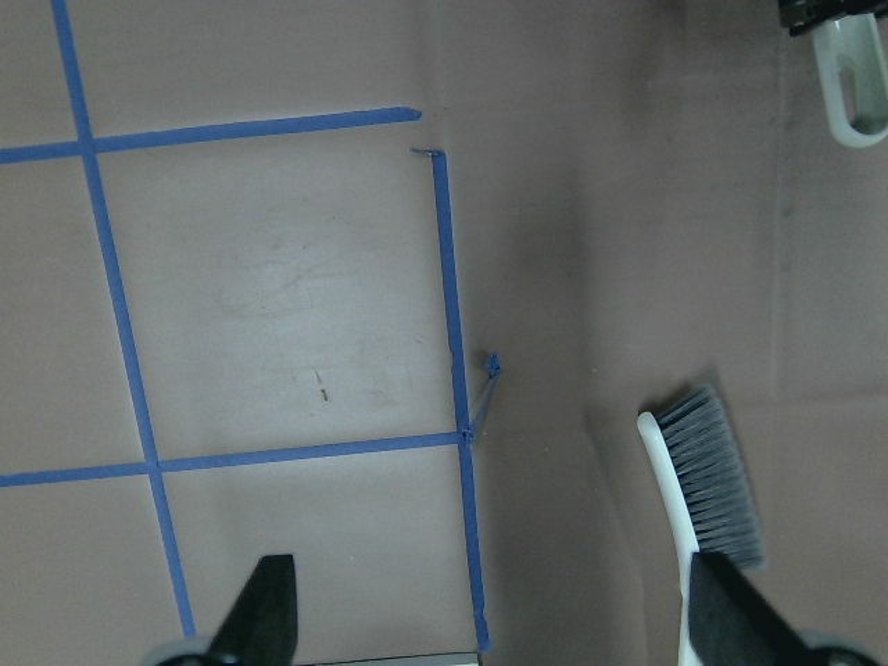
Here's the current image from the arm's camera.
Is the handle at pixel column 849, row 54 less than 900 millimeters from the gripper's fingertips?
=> Yes.
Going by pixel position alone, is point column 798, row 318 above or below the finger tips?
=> Above.
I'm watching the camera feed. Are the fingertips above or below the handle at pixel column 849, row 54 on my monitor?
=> Below.
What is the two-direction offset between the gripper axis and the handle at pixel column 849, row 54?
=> Right: 224 millimeters; up: 198 millimeters.
